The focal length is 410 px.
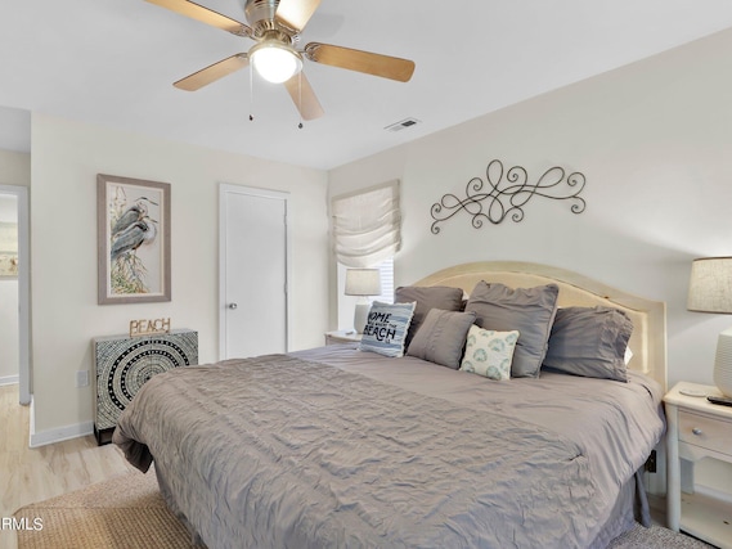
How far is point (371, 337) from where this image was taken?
2.88m

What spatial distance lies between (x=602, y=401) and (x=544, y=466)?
73cm

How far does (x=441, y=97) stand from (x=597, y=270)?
1.54m

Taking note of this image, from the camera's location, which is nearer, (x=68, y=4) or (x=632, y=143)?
(x=68, y=4)

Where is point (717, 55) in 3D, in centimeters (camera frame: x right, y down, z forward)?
(182, -114, 218)

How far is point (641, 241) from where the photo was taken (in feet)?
7.95

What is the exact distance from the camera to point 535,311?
2314 millimetres

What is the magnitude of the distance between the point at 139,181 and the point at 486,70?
289 centimetres

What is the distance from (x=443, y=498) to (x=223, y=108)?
9.60 feet

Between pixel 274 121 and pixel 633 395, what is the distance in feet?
9.70

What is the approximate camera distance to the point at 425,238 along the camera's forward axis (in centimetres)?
365

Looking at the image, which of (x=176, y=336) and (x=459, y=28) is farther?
(x=176, y=336)

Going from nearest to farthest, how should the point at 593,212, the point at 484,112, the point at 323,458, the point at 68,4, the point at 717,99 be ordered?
the point at 323,458 < the point at 68,4 < the point at 717,99 < the point at 593,212 < the point at 484,112

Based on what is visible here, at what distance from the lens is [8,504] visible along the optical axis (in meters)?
2.19

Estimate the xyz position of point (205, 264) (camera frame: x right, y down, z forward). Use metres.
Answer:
(-1.55, -0.10, 3.85)

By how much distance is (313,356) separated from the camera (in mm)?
2723

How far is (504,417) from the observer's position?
1545 mm

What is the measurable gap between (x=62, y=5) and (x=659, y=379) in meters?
3.54

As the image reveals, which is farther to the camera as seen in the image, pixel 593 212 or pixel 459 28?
pixel 593 212

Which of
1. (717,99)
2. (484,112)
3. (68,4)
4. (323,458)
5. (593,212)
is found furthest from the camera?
(484,112)

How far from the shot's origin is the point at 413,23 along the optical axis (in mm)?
2035

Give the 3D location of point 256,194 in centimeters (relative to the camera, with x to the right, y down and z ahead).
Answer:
(-115, -83, 420)

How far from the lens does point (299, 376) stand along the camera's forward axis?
7.11 feet
